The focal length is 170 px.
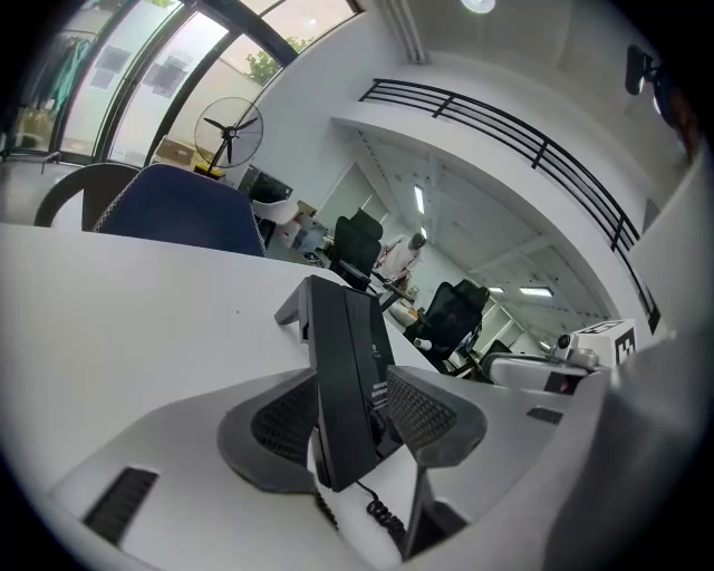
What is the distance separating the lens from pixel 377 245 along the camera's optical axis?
1.43 meters

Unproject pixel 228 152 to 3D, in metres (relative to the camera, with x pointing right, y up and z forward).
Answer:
(-1.307, 1.409, 1.245)

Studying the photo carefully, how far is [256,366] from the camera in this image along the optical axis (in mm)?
153

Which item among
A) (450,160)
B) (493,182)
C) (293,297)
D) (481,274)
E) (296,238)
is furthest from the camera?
(481,274)

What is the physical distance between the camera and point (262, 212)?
1259 millimetres

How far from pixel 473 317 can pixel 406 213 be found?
4.82 metres

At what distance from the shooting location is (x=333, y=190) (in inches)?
145.35

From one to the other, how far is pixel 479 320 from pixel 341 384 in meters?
1.64

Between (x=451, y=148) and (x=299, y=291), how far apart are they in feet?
8.15

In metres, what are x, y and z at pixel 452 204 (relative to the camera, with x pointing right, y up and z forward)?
(2.090, 1.707, 3.032)

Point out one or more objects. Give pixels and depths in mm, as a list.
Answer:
- handset (338, 378): 136 mm

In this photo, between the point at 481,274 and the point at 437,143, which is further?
the point at 481,274

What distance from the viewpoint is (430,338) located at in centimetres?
135.9

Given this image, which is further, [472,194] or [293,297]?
[472,194]

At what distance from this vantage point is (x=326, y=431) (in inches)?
4.12

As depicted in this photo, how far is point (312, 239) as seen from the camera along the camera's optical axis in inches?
134.80

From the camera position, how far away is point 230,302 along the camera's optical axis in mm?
195

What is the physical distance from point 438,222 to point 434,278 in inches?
71.05
